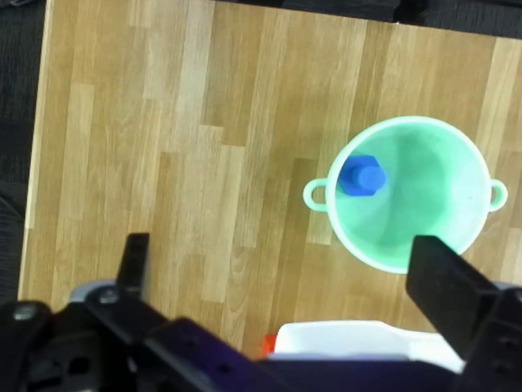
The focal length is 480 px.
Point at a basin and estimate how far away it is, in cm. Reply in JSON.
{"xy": [428, 196], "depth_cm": 52.1}
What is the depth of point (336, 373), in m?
0.09
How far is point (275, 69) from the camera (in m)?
0.52
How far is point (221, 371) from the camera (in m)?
0.08
